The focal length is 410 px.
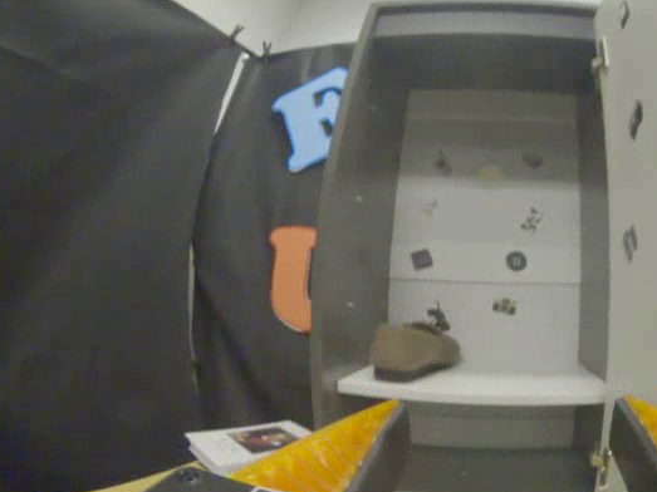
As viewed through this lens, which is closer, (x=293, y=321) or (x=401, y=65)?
(x=401, y=65)

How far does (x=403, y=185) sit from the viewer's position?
78.3 centimetres

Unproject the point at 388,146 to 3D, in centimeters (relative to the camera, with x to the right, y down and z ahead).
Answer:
(9.9, -20.4, 71.8)

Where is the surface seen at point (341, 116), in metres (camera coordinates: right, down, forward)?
(0.006, -0.193, 0.524)

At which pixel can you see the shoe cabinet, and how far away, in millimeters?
[467, 227], 715 millimeters

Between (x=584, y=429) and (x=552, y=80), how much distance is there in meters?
0.72

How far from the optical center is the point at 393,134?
74.4cm

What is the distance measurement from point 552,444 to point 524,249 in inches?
16.50

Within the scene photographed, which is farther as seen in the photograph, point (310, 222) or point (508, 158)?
point (310, 222)

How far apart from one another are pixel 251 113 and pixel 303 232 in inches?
20.41

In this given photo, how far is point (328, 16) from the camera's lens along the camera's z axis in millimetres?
1830

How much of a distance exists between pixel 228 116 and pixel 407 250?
90.4 cm

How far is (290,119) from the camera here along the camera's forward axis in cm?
124.1

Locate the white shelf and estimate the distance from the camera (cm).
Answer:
[493, 387], 48.0 cm

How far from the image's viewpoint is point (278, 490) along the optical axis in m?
0.09

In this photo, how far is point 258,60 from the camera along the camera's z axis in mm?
1357

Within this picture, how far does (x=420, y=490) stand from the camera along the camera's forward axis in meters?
0.49

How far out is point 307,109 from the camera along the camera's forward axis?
1.22 metres

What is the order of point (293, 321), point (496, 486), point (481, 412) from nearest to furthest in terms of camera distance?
point (496, 486) → point (481, 412) → point (293, 321)
